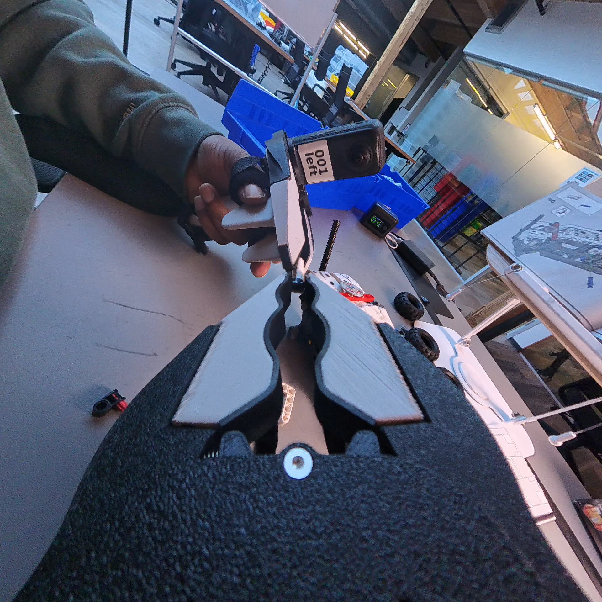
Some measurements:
State how much farther from the camera the surface at (x=146, y=16) is than the surface at (x=22, y=323). In m, please. Leave out the unit.
=> 3.13
State how much farther from the camera the surface at (x=547, y=379) is than the surface at (x=2, y=226). In m, please. Leave out the unit.
=> 2.85
State how much farther from the camera the blue bin at (x=277, y=120) is than the surface at (x=323, y=557). In m, please. Leave out the unit.
=> 0.50
State how much farther from the camera the surface at (x=478, y=133) is than the surface at (x=564, y=370). In m, please. Leave out the unit.
=> 1.03
From the surface at (x=564, y=370), how far is the blue bin at (x=277, y=120) in m? Leave out the unit.
=> 4.56
Compute the norm of the vector from the surface at (x=547, y=379) to the surface at (x=323, y=557). In m, please. Leave out the unit.
=> 4.27
